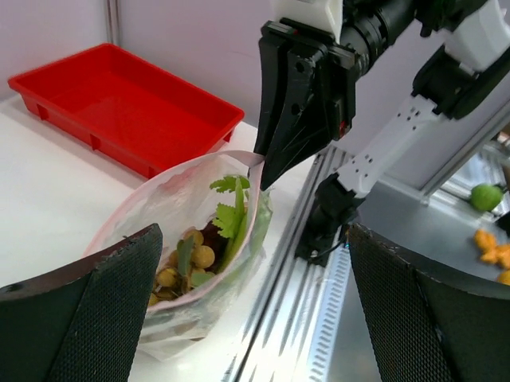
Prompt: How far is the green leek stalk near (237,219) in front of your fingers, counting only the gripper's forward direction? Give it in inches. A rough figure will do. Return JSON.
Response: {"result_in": 3}

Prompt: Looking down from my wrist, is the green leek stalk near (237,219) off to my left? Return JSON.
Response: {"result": true}

